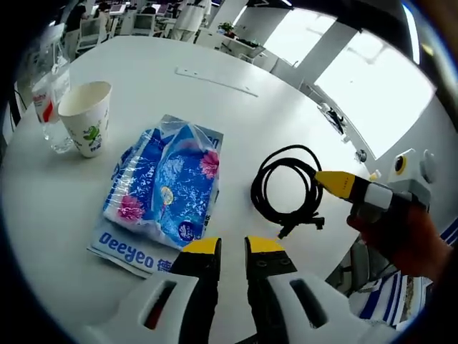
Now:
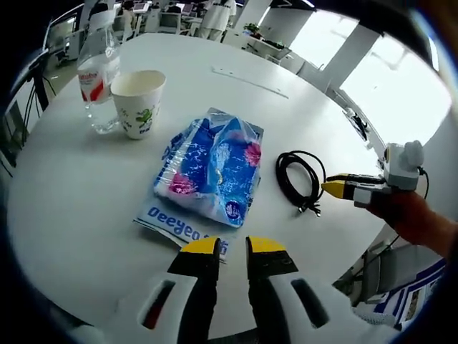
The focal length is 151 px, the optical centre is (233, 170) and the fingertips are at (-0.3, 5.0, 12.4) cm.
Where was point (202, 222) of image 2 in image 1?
[154, 245]
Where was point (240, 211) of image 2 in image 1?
[196, 232]
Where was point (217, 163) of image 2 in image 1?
[165, 179]
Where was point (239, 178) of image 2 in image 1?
[193, 193]
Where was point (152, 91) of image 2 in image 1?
[95, 105]
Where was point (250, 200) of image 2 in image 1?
[206, 217]
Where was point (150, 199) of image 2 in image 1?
[102, 224]
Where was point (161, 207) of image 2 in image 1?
[113, 232]
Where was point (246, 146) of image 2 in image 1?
[202, 156]
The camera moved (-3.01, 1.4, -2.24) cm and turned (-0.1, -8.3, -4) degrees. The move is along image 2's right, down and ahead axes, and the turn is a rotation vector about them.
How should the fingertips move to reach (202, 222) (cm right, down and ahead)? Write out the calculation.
In image 1: (154, 245)
Lens distortion: too large to triangulate
Depth by eye ≈ 15.5 cm
Right of the camera ≈ -3.3 cm
Down from the camera ≈ 5.5 cm
From the fingertips = (right, down, depth) − fingertips = (-3.3, 5.5, 15.5) − (-0.3, 5.0, 12.4) = (-3.0, 0.5, 3.1) cm
Between the fingers? no
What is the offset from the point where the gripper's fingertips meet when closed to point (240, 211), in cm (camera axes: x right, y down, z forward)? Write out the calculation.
In image 1: (196, 232)
Lens distortion: too large to triangulate
Depth by eye ≈ 17.4 cm
Right of the camera = (x − centre x) × depth ÷ focal length = (240 − 233) × 17.4 ÷ 151 = 0.8 cm
Down from the camera = (y − centre y) × depth ÷ focal length = (211 − 170) × 17.4 ÷ 151 = 4.7 cm
From the fingertips = (right, down, depth) − fingertips = (0.8, 4.7, 17.4) − (-0.3, 5.0, 12.4) = (1.1, -0.3, 5.0) cm
Between the fingers? no
